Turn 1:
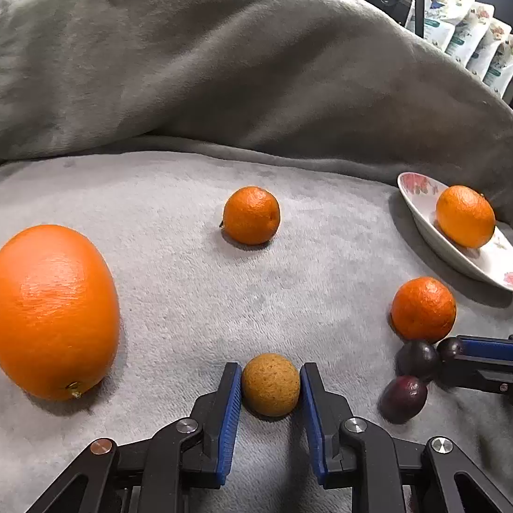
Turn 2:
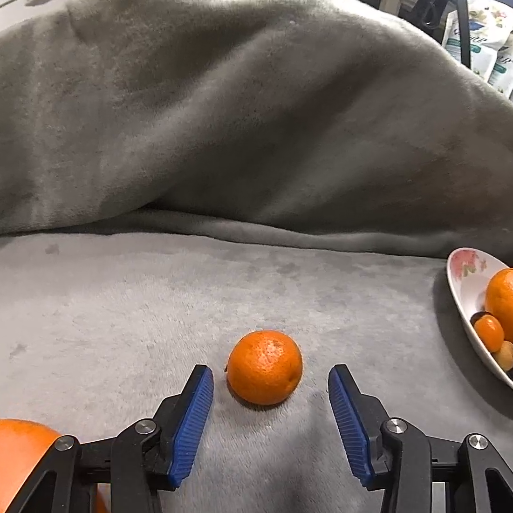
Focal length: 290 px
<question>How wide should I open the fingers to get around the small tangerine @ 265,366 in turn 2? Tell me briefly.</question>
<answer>3 cm</answer>
